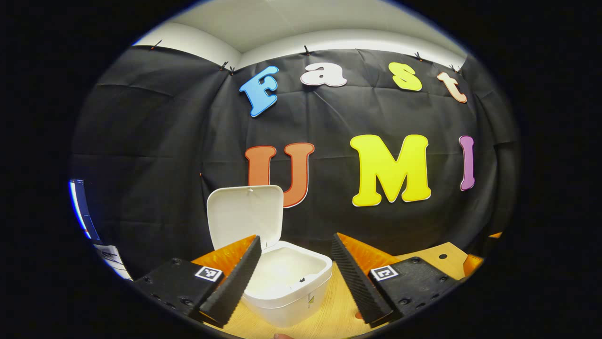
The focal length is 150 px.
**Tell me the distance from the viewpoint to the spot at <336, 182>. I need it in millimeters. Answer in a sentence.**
The spot at <336, 182> is at a depth of 550 mm.

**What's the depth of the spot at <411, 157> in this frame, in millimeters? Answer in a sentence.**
The spot at <411, 157> is at a depth of 483 mm.

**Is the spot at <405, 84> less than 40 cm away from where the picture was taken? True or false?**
False.

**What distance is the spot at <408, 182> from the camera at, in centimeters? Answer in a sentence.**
Along the camera's viewing axis, the spot at <408, 182> is 48.0 cm out.

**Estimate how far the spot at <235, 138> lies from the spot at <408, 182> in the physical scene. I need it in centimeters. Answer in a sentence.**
The spot at <235, 138> lies at a distance from the spot at <408, 182> of about 79.3 cm.

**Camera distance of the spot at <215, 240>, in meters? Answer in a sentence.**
The distance from the camera to the spot at <215, 240> is 0.229 m.

